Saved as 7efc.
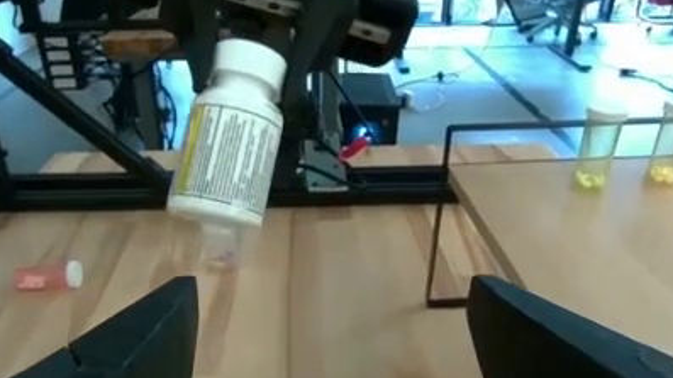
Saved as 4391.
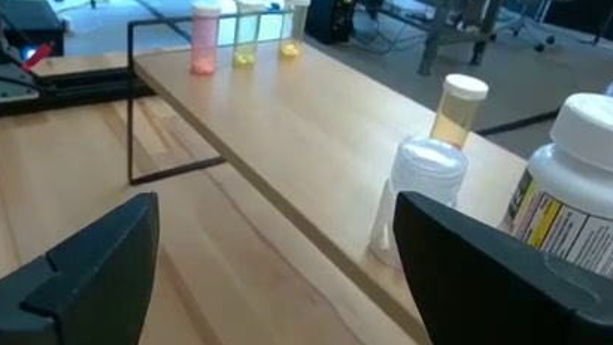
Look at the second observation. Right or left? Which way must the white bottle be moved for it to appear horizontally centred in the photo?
left
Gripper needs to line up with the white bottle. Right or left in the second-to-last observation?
left
